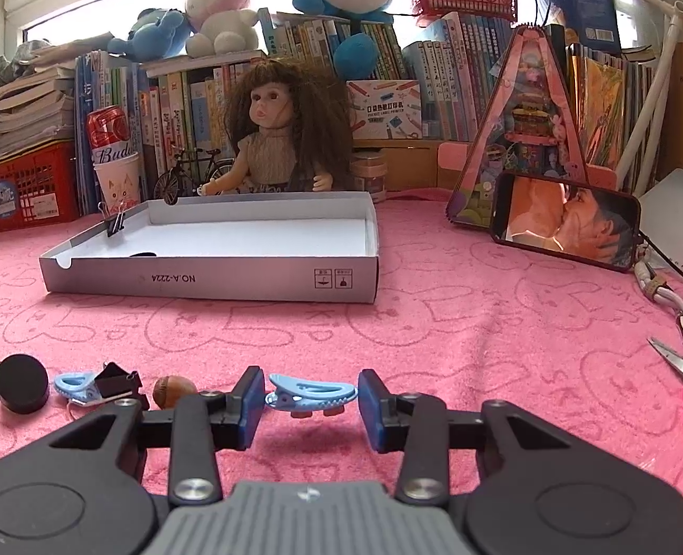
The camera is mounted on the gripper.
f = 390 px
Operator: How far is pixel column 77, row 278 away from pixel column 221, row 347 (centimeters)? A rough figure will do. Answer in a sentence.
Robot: Between pixel column 77, row 278 and pixel column 221, row 347, the distance is 17 centimeters.
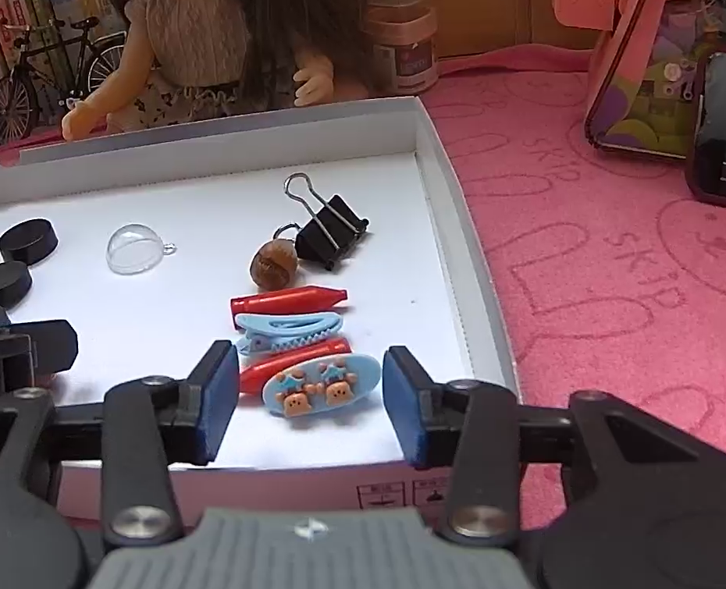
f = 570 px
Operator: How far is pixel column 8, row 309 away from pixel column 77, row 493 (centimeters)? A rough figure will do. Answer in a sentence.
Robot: Between pixel column 8, row 309 and pixel column 77, row 493, the distance is 15 centimeters.
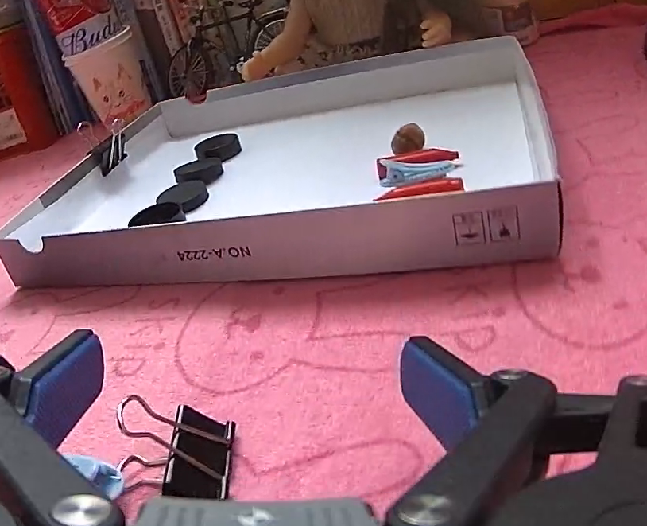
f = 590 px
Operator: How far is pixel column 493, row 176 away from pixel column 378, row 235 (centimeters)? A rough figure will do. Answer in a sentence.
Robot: Between pixel column 493, row 176 and pixel column 378, row 235, the distance is 9 centimeters.
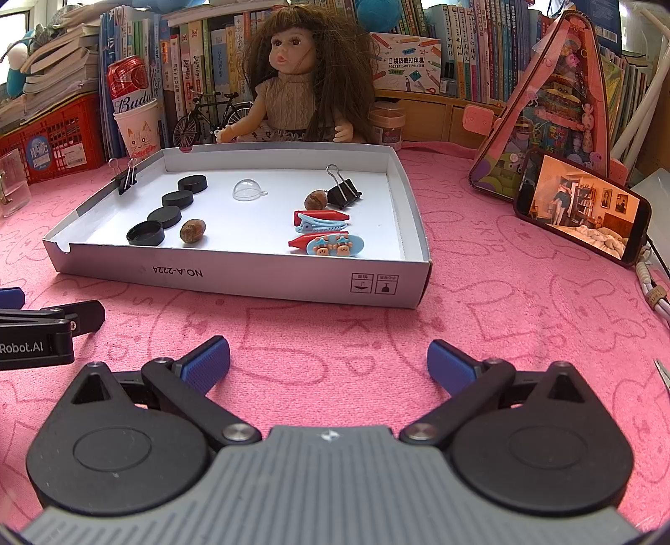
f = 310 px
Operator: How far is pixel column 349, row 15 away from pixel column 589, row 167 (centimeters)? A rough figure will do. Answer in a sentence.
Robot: Between pixel column 349, row 15 and pixel column 589, row 167, the distance is 43 centimeters.
